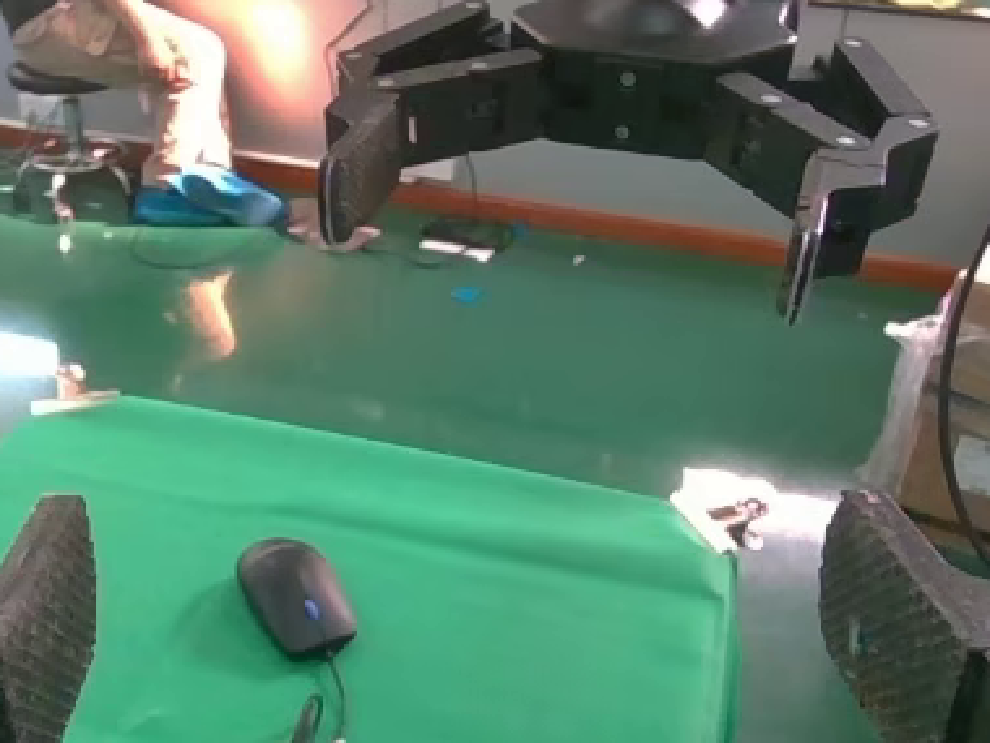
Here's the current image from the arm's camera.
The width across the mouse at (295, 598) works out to 61 mm.
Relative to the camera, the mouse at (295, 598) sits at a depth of 756 mm.
